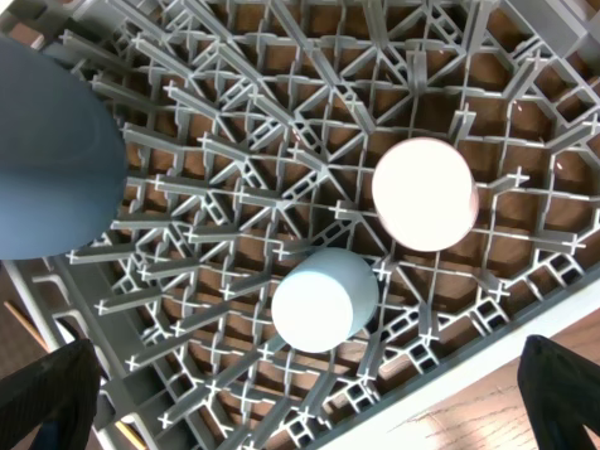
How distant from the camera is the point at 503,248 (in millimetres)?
334

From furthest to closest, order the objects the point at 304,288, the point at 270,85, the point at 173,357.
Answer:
the point at 173,357, the point at 270,85, the point at 304,288

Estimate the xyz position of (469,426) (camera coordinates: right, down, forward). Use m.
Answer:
(0.147, 0.174, 0.348)

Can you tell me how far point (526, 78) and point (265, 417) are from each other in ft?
1.112

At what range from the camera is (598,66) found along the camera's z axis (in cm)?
29.6

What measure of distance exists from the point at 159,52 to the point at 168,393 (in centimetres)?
32.9

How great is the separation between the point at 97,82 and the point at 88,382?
0.364m

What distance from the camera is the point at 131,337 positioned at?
41.7 cm

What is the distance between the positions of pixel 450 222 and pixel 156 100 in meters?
0.326

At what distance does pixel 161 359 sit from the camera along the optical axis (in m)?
0.423

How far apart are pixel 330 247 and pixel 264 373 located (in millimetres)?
145

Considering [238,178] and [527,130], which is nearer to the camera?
[527,130]

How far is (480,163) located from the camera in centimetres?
33.8

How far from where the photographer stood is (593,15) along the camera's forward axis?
26.2cm

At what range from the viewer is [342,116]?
36.8 cm

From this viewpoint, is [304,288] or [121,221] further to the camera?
[121,221]

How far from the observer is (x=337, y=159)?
37.0 centimetres

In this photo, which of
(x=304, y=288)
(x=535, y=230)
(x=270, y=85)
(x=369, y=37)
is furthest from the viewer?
(x=270, y=85)

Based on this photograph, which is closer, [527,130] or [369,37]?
[527,130]

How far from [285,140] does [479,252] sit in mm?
196

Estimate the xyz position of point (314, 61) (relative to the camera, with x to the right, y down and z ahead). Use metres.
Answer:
(0.011, -0.127, 0.315)

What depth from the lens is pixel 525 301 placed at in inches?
12.90

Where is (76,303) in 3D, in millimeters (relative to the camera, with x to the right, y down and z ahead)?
(-212, 74, 393)
